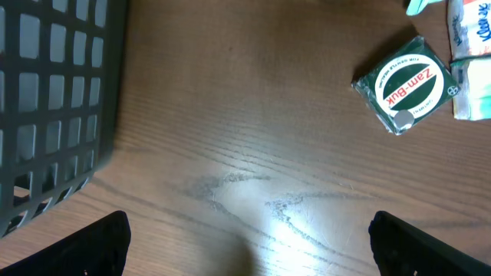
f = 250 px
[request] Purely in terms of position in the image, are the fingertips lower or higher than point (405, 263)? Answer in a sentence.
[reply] In the image, the fingertips appear higher than point (405, 263).
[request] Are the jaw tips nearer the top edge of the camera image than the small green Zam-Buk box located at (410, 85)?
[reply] No.
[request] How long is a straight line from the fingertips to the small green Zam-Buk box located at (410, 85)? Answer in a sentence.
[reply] The Euclidean distance from the gripper fingertips to the small green Zam-Buk box located at (410, 85) is 0.202 m.
